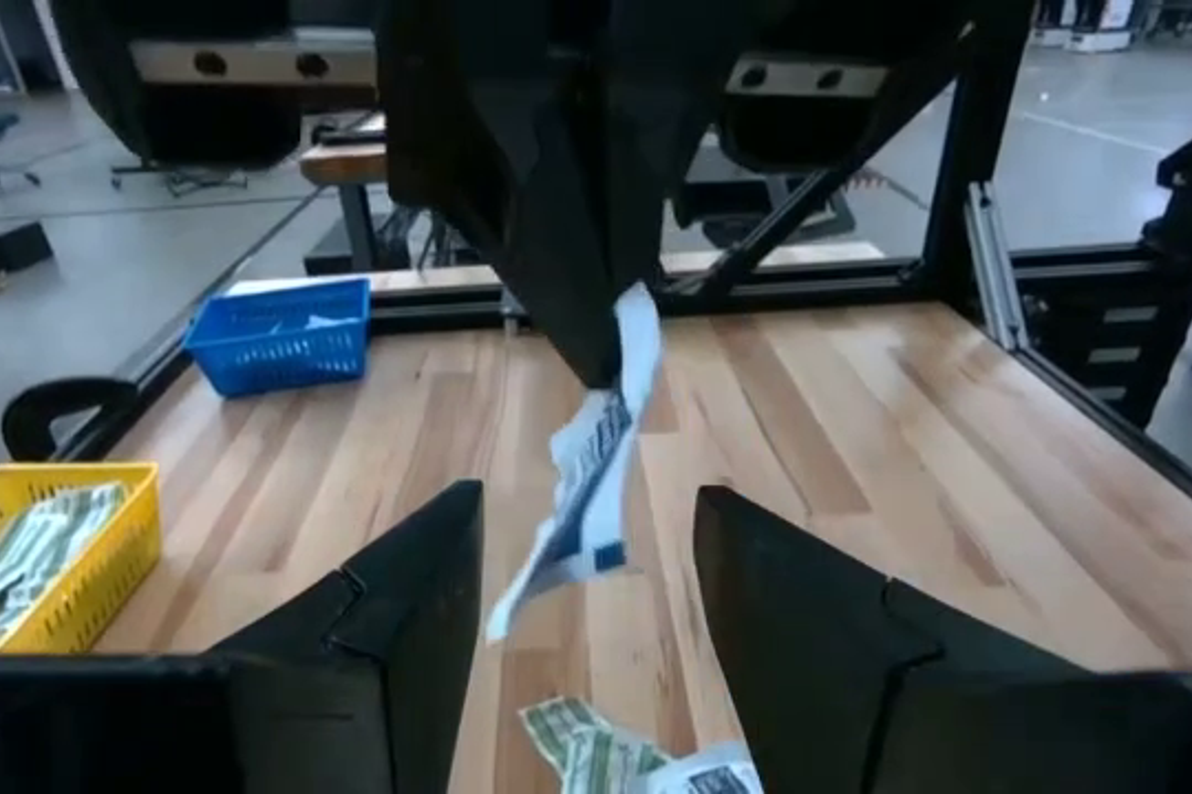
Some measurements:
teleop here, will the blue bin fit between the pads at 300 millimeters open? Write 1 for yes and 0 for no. 1
